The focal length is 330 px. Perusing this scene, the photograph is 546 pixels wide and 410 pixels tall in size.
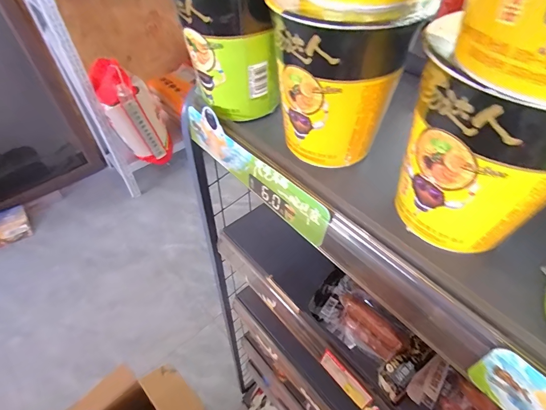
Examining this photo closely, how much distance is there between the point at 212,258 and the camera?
1.847 ft

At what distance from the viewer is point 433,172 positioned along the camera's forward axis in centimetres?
18.5

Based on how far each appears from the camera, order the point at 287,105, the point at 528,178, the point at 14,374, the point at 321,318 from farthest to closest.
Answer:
the point at 14,374 > the point at 321,318 > the point at 287,105 > the point at 528,178

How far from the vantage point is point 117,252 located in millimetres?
1695

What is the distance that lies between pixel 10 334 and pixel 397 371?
1.85 m

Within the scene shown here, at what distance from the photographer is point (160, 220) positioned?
1.81 m

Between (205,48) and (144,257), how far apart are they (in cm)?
162.6

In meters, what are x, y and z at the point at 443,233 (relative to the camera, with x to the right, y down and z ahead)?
(0.109, 0.018, 0.209)

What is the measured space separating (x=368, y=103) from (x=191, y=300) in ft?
4.87

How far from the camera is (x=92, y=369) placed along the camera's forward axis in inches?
56.91

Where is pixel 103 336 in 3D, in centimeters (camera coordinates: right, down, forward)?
(-79.0, 60.9, 152.1)

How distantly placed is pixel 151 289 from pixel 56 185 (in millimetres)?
1001

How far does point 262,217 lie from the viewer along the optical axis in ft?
1.80

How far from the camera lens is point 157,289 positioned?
1621mm

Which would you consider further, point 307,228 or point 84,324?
point 84,324

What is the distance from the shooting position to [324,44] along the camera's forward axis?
0.19m

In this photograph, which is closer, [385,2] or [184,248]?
[385,2]

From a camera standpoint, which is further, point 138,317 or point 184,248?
point 184,248

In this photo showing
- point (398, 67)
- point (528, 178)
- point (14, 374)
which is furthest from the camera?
point (14, 374)

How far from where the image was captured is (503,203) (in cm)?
17.2

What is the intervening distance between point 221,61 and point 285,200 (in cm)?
12.6

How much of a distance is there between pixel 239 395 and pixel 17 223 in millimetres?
1433

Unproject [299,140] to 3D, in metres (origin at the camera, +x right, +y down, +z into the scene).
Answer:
(0.022, -0.052, 0.263)
